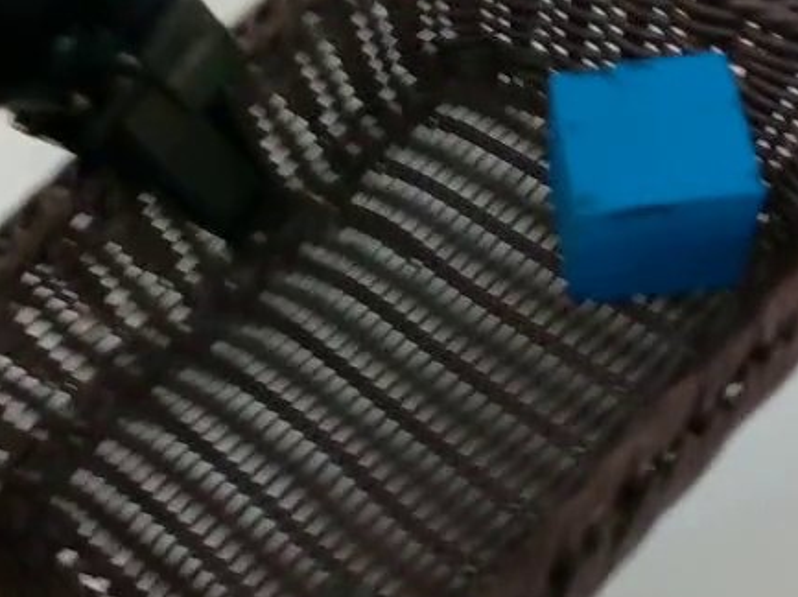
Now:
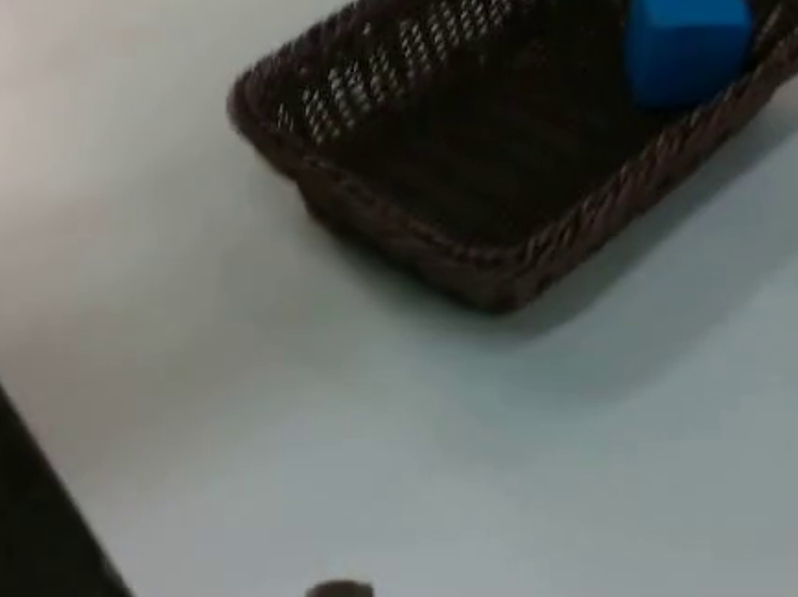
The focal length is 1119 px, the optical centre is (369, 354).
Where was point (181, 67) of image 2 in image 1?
hidden
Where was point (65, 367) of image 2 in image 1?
out of view
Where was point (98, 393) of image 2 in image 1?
out of view
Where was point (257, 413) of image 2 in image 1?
out of view
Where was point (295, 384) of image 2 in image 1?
out of view
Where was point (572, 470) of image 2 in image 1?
out of view
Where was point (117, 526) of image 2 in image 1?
out of view
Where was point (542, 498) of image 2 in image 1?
out of view
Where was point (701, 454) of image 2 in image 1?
out of view
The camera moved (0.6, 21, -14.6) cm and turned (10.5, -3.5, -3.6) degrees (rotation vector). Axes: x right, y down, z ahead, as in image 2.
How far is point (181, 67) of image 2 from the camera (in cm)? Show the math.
Match in image 1: hidden, so can't triangulate
Depth: about 67.4 cm
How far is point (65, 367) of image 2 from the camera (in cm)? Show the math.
Match in image 1: out of view, so can't triangulate
Depth: about 51.7 cm
